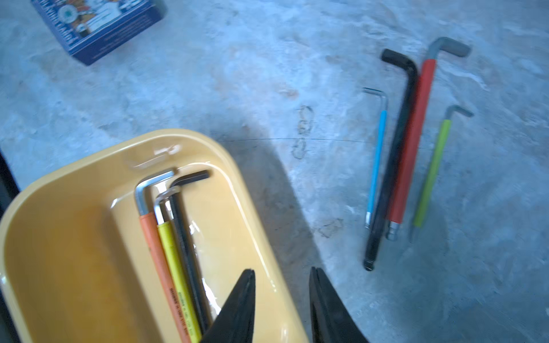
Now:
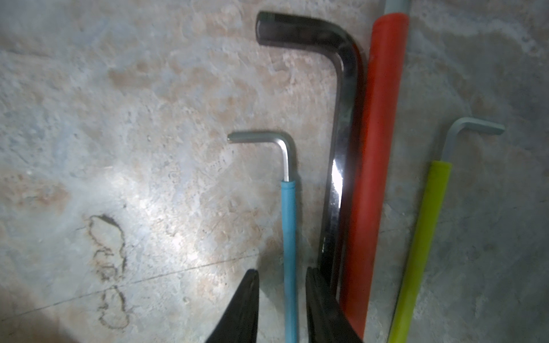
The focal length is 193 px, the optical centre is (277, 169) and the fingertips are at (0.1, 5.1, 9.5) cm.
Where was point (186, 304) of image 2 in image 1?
[329, 156]
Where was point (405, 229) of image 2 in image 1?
[429, 150]
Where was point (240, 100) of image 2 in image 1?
[369, 77]
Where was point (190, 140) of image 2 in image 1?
[348, 87]
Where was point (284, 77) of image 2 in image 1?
[387, 73]
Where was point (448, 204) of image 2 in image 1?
[448, 143]
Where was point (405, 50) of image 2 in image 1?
[433, 75]
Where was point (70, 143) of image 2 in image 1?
[305, 76]
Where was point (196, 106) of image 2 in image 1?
[353, 75]
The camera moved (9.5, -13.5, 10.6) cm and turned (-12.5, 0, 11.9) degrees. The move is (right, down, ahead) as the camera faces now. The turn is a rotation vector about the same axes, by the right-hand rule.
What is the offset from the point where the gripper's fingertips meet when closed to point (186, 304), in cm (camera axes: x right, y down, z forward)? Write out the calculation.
In image 1: (329, 156)
Lens distortion: small
Corrected for the turn = (329, 156) rotated by (12.5, 0, -11.9) degrees = (323, 101)
Shift in y = 101 − 304 = -203 px
Pixels from centre = 101 − 169 = -68 px
Depth = (focal length × move down − pixels from centre × move ahead) / shift = (193 × (-13.5) − (-68) × 10.6) / (-203) = (-2605.5 − (-720.8)) / (-203) = -1884.7 / (-203) = 9.3 cm
Right of the camera ≈ -4.4 cm
Down from the camera ≈ 6.1 cm
From the fingertips = (right, down, depth) − fingertips = (-4.4, 6.1, 9.3) − (0.1, 5.1, 9.5) = (-4.5, 1.0, -0.2) cm
Between the fingers? maybe
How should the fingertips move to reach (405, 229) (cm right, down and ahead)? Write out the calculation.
In image 1: (429, 150)
Lens distortion: small
Corrected for the turn = (429, 150) rotated by (12.5, 0, -11.9) degrees = (427, 72)
Shift in y = 72 − 229 = -157 px
Pixels from centre = 72 − 169 = -97 px
Depth = (focal length × move down − pixels from centre × move ahead) / shift = (193 × (-13.5) − (-97) × 10.6) / (-157) = (-2605.5 − (-1028.2)) / (-157) = -1577.3 / (-157) = 10.0 cm
Right of the camera ≈ 6.6 cm
Down from the camera ≈ 2.9 cm
From the fingertips = (right, down, depth) − fingertips = (6.6, 2.9, 10.0) − (0.1, 5.1, 9.5) = (6.5, -2.2, 0.5) cm
Between the fingers? no
